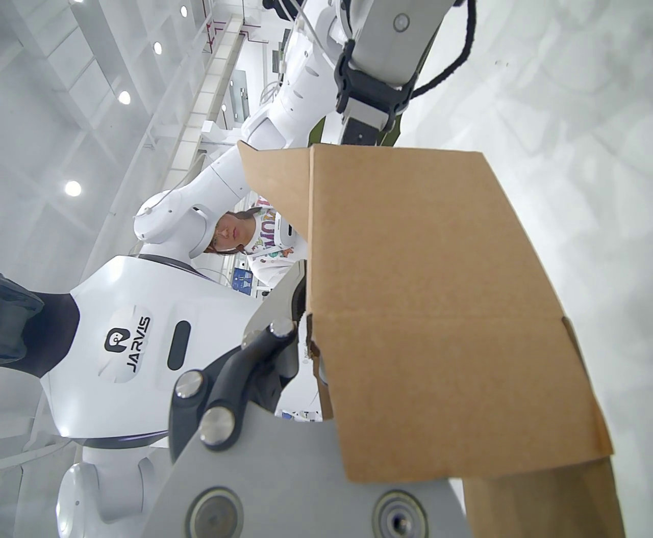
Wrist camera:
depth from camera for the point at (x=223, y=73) Maybe 576.5 cm.
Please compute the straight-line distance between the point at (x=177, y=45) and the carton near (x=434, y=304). That's roughly 776.5 cm.
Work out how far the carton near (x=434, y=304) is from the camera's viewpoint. Around 6.8 cm.
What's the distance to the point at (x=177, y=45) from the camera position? 520.6 cm, roughly.
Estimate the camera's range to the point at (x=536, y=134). I'd say 22.5 cm.
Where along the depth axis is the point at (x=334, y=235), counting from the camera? The point at (x=334, y=235) sits about 8.0 cm away.
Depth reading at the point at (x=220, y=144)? About 570.2 cm.
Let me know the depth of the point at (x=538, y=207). 22.4 cm from the camera.
